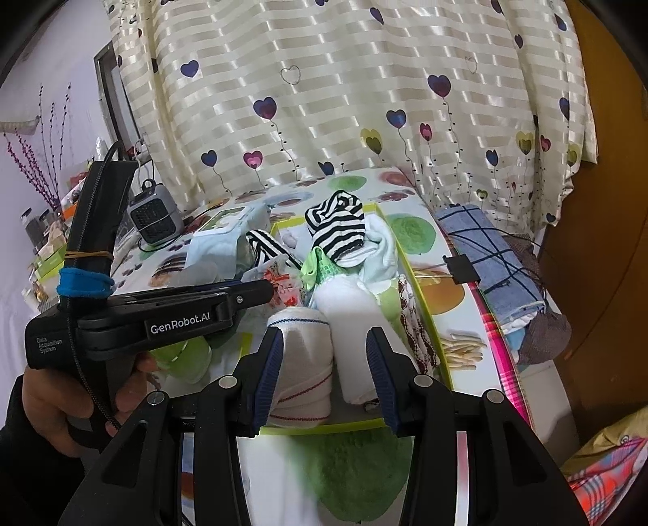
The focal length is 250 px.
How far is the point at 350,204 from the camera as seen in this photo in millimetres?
249

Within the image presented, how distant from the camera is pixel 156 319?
0.093 metres

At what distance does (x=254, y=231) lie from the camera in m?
0.265

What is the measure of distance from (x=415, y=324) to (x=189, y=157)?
2.291 feet

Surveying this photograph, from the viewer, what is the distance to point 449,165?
57.8 cm

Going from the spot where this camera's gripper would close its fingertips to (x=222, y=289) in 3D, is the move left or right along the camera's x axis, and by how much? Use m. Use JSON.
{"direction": "left", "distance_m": 0.065}

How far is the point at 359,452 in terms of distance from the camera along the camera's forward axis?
0.451 ft

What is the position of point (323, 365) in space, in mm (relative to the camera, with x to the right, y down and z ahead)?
(1, 58, 146)

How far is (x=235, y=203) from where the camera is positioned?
578 millimetres

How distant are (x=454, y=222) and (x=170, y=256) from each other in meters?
0.675

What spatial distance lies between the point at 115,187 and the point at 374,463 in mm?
226

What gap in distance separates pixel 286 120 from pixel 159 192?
35.7 cm

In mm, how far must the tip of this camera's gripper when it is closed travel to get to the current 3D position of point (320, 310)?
51

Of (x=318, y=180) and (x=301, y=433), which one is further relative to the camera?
(x=318, y=180)

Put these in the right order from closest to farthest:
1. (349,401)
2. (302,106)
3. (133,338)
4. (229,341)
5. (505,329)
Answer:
(133,338) < (349,401) < (229,341) < (505,329) < (302,106)

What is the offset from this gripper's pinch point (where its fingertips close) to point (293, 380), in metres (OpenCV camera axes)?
(-0.018, 0.027, 0.006)

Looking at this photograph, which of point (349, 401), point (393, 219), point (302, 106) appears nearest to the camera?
point (349, 401)

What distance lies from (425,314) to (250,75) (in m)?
0.646

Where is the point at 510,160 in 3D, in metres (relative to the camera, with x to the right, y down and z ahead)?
(0.540, -0.318, 0.511)

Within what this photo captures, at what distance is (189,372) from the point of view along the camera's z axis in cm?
19.6

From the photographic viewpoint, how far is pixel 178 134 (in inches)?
20.87

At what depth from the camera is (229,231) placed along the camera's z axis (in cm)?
30.2

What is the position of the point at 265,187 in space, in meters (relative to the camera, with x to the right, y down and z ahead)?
(-0.152, -0.226, 0.632)

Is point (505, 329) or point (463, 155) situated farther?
point (463, 155)

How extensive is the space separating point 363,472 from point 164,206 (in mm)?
561

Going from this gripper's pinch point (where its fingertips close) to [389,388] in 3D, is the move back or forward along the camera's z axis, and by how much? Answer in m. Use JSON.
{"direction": "back", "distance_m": 0.052}

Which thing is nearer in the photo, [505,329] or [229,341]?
[229,341]
